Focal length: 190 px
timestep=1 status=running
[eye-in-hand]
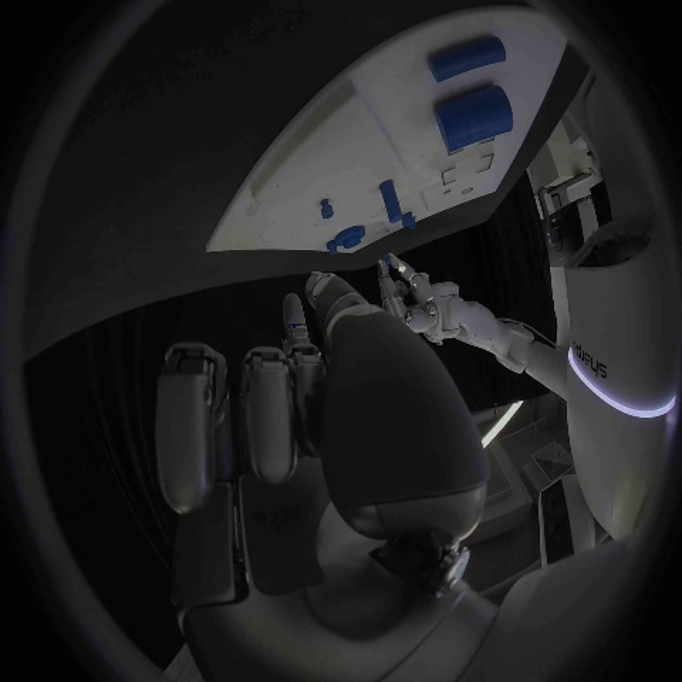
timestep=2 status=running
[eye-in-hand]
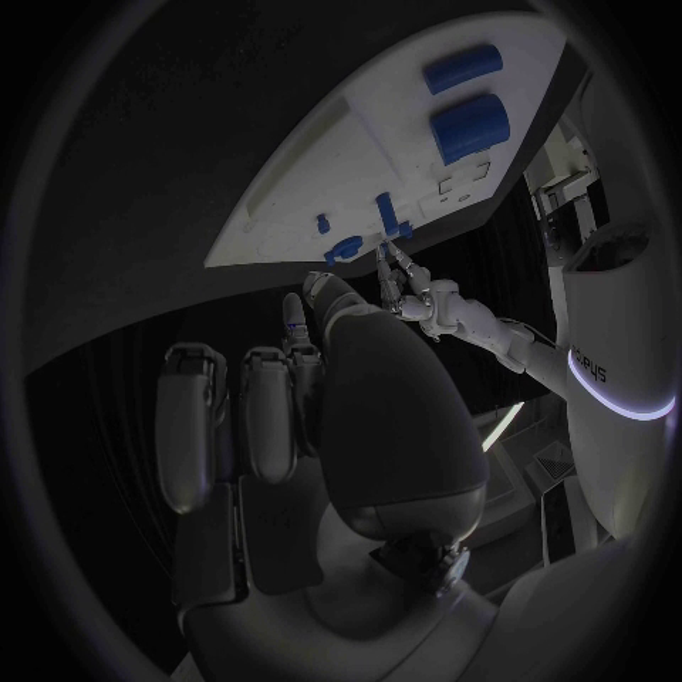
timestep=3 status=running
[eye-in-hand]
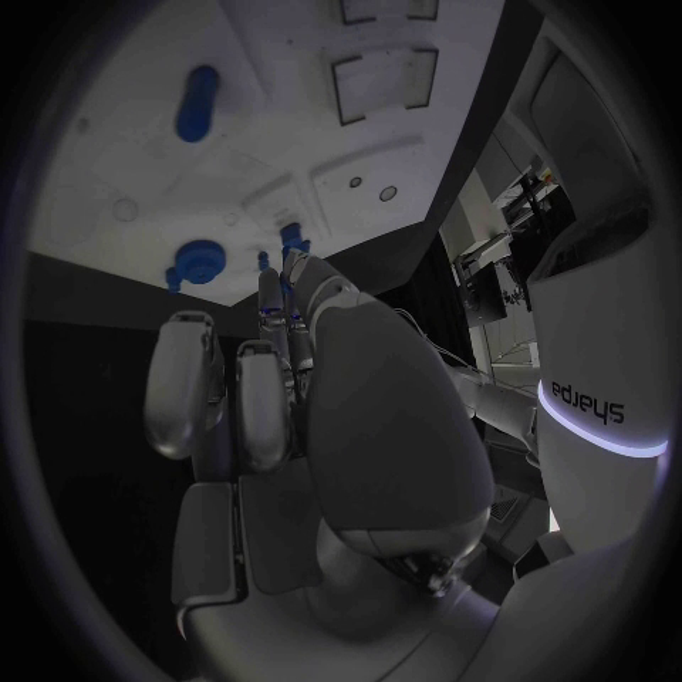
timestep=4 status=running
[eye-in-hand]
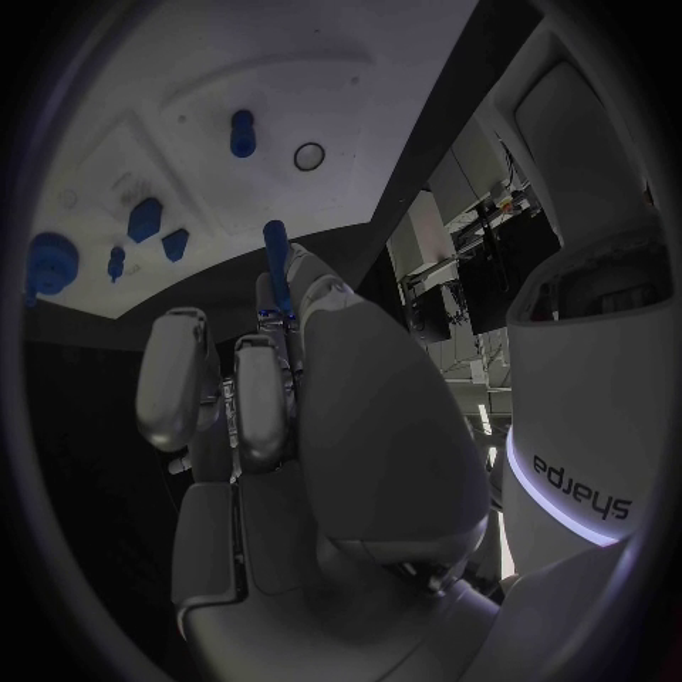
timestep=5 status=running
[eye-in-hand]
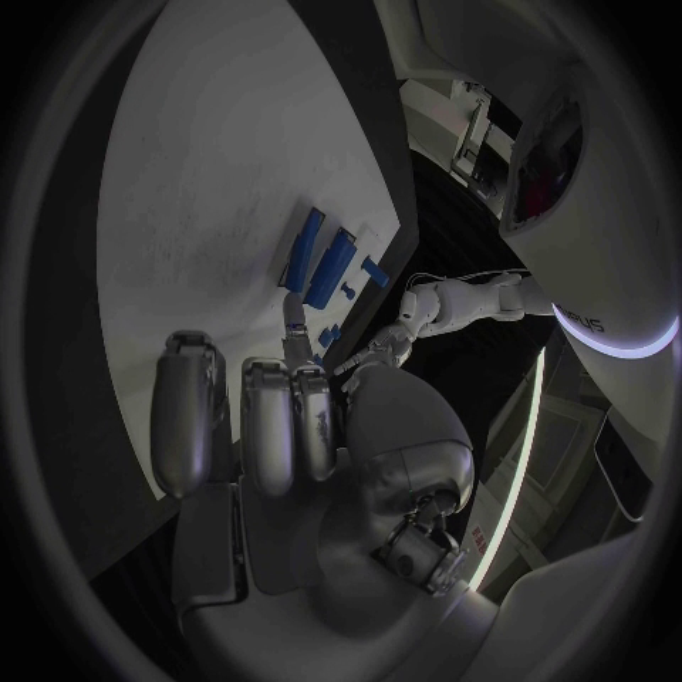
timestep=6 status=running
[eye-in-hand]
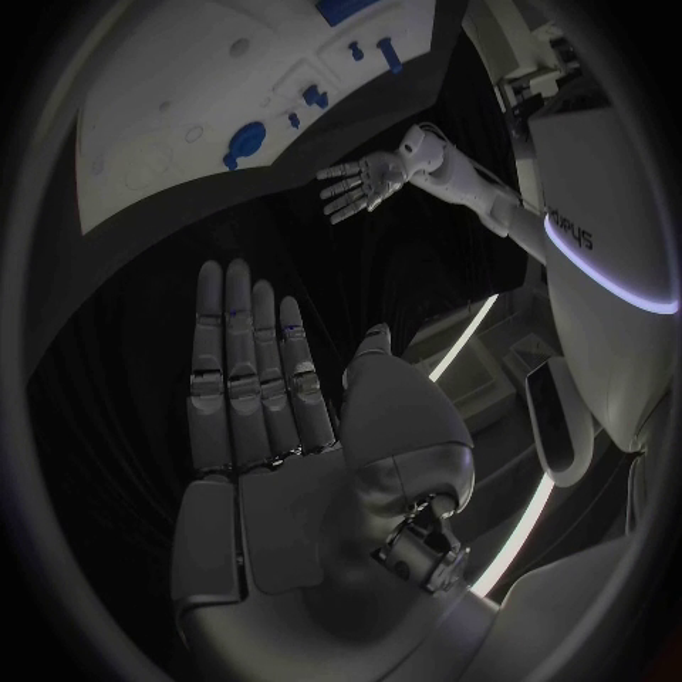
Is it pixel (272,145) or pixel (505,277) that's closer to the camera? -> Pixel (272,145).
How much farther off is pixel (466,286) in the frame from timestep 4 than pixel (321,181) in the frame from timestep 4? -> 31.3 inches.
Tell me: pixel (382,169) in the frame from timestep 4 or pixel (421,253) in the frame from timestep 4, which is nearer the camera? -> Pixel (382,169) in the frame from timestep 4.
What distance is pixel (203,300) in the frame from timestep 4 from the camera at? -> 10.1 inches.
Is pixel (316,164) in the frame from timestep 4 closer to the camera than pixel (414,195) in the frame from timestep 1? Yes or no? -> Yes.
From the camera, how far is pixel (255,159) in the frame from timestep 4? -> 3.9 inches.
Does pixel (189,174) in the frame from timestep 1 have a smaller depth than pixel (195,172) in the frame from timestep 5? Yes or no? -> No.
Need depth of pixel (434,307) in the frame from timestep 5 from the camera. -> 19.5 inches.
